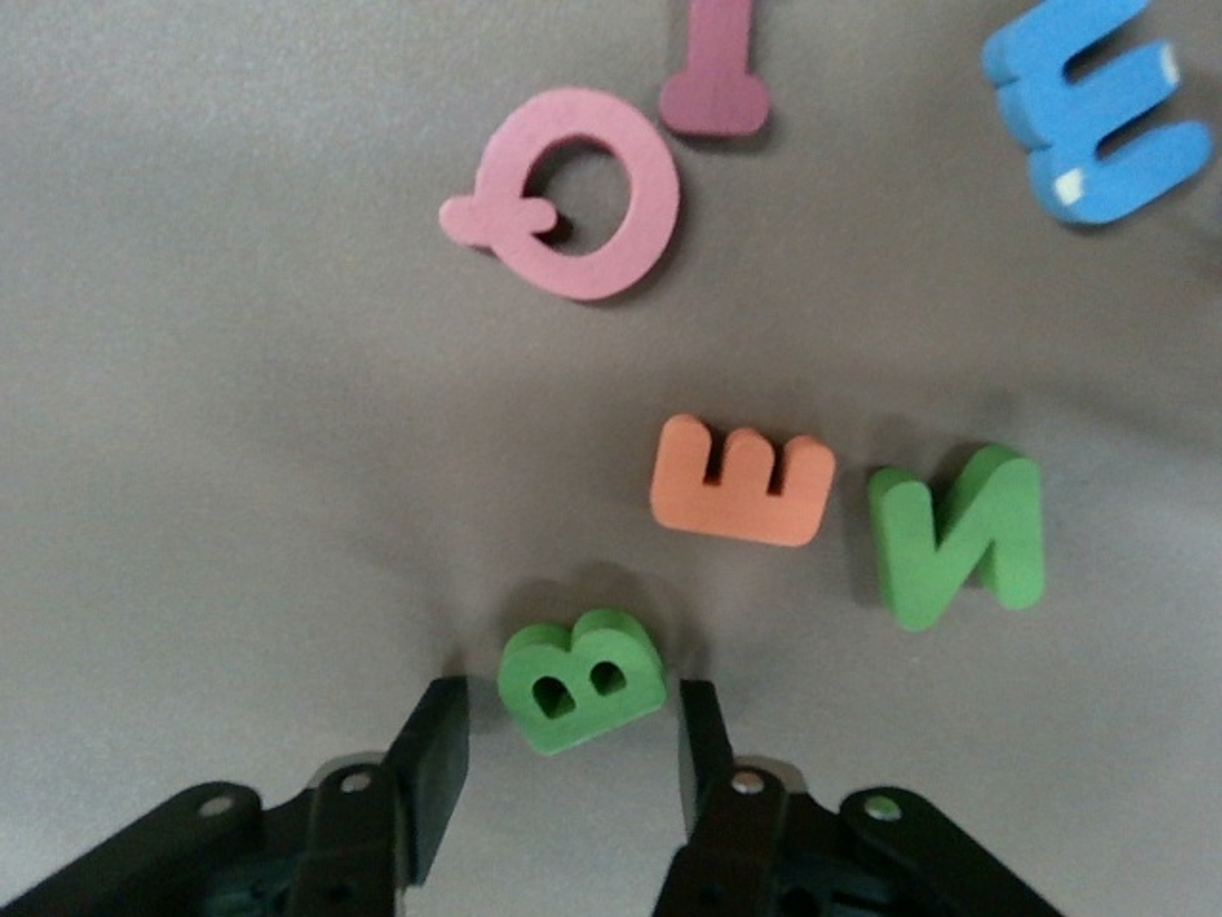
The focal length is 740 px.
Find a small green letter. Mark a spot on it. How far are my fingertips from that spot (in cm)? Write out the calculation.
Where the fingertips would meet: pixel (570, 746), depth ≈ 16.4 cm
Small green letter: pixel (986, 530), depth ≈ 13.8 cm
Ahead = object depth - fingertip depth = 13.8 - 16.4 = -2.6 cm
Right of the fingertips ≈ 7.9 cm
Down from the fingertips ≈ -5.0 cm
Straight-line distance = sqrt(ahead^2 + right^2 + down^2) = sqrt((-2.6)^2 + 7.9^2 + (-5.0)^2) = 9.7 cm
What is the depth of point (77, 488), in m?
0.140
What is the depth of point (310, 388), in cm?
13.6
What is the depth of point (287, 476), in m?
0.141
